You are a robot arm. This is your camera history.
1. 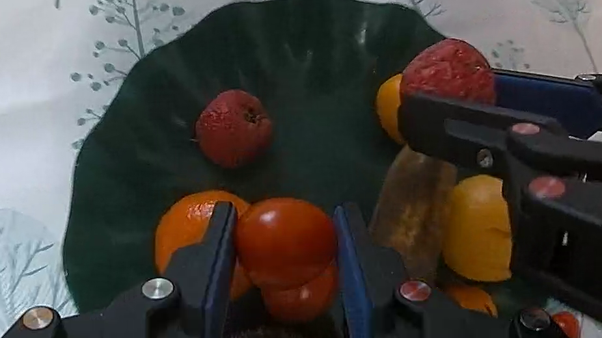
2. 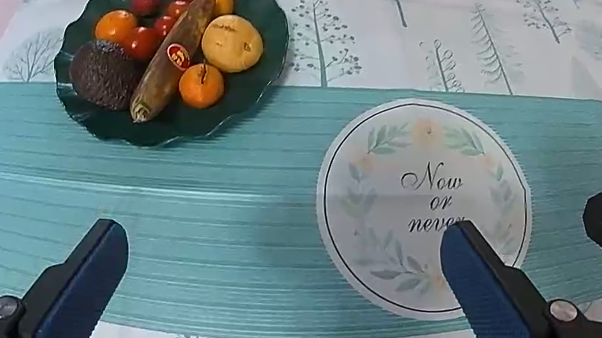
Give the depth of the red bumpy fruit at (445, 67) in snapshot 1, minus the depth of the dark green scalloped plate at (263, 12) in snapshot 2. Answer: -29.1 cm.
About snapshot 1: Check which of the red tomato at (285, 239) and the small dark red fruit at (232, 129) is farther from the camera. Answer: The small dark red fruit.
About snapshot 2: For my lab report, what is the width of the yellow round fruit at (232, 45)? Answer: Roughly 5.7 cm.
